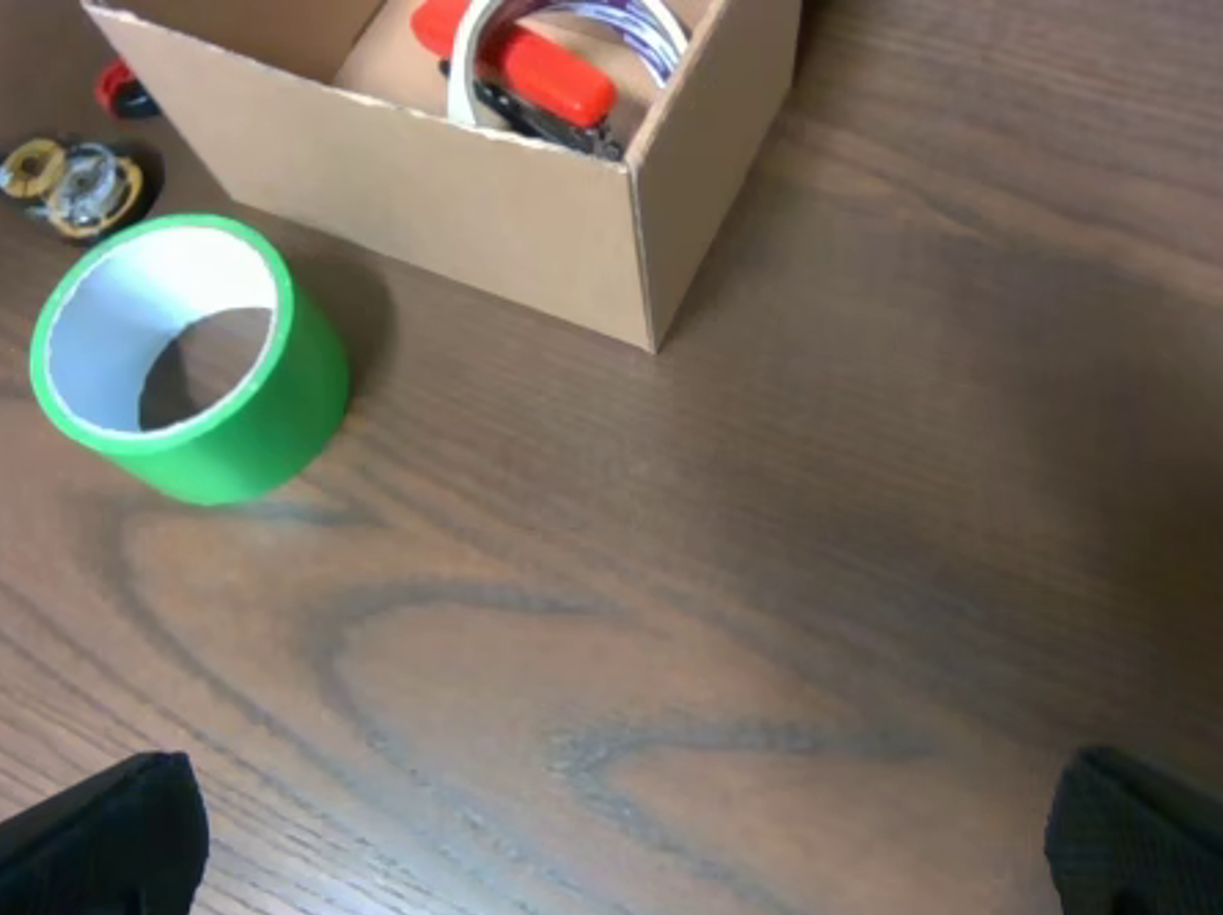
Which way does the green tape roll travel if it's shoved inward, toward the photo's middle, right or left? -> right
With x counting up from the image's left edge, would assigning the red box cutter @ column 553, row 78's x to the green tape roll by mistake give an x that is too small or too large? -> too large
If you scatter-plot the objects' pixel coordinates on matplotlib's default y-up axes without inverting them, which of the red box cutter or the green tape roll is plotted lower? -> the red box cutter
